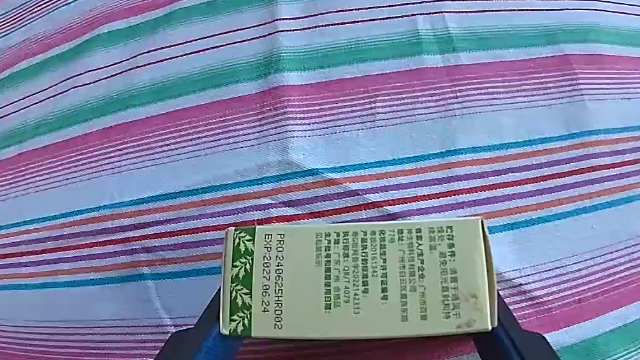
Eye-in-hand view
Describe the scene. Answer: A small pale green carton with printed text and a leaf pattern is held between two dark gripper fingers at the bottom of the view. Behind it is a slightly creased white cloth with pink, green, blue, orange, purple and red stripes.
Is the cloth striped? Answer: Yes, the cloth has stripes in many colours.
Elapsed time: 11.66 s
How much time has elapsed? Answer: The elapsed time is 11.66 s.
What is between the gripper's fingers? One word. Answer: Carton
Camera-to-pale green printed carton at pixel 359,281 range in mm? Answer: Looks like 96 mm.
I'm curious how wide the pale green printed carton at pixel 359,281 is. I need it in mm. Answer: Probably around 30 mm.
